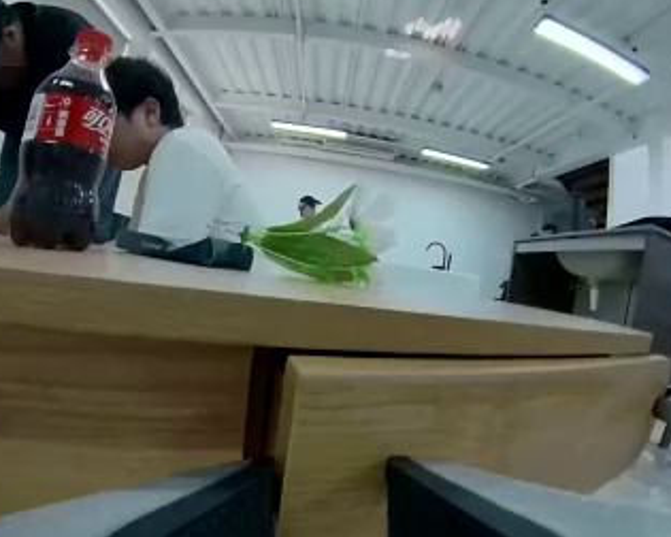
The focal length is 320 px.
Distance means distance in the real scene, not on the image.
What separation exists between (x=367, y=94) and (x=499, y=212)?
10.588ft

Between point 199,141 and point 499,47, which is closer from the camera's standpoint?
point 199,141

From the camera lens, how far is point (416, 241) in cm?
552.9

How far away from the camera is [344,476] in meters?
0.092

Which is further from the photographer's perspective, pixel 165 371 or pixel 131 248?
pixel 131 248

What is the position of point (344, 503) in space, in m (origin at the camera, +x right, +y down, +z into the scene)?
(0.003, 0.080, 0.092)

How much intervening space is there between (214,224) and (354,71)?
3.900m

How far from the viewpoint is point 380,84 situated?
12.968 ft

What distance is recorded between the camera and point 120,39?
2551 millimetres

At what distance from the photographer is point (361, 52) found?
3344 mm

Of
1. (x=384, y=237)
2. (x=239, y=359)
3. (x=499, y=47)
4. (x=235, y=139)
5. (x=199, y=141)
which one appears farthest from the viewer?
(x=235, y=139)

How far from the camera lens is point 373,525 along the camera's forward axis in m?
0.095

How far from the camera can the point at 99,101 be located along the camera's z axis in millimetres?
177

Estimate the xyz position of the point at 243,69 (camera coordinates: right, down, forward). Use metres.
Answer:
(-1.211, -2.699, 3.938)

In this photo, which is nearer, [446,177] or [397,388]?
[397,388]

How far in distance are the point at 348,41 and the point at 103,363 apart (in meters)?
3.622

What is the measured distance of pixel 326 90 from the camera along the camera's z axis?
432.6 cm

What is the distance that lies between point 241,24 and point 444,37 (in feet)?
6.631

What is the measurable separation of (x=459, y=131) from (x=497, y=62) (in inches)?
71.18

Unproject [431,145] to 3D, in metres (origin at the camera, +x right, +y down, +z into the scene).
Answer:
(1.581, -2.057, 5.130)

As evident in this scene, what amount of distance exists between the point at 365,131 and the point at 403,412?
5.700 meters

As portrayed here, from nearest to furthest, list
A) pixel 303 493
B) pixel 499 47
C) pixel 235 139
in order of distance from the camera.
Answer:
1. pixel 303 493
2. pixel 499 47
3. pixel 235 139

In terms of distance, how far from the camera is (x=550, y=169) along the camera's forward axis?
4.672m
